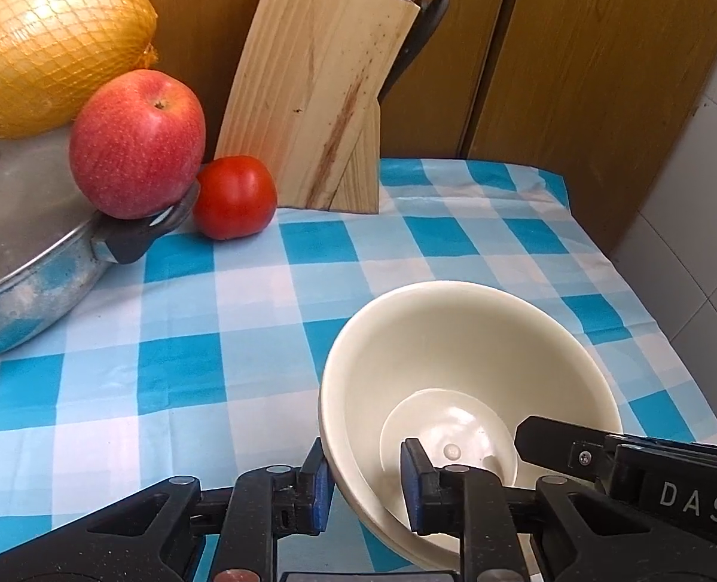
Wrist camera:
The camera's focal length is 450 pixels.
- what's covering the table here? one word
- Tablecloth
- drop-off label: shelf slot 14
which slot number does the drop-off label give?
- The label gives slot 14.
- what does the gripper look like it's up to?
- It seems to be grasping the rim of the bowl, either to pick it up or set it down.
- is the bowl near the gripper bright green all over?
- No, the bowl is cream-colored.
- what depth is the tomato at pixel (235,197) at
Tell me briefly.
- From where the picture was taken, the tomato at pixel (235,197) is about 31.4 centimetres away.
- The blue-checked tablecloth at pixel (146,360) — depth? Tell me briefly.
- The blue-checked tablecloth at pixel (146,360) lies at roughly 25.6 centimetres from the camera.
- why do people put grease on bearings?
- Grease cuts friction and wear between the moving parts and helps keep out dirt and moisture.
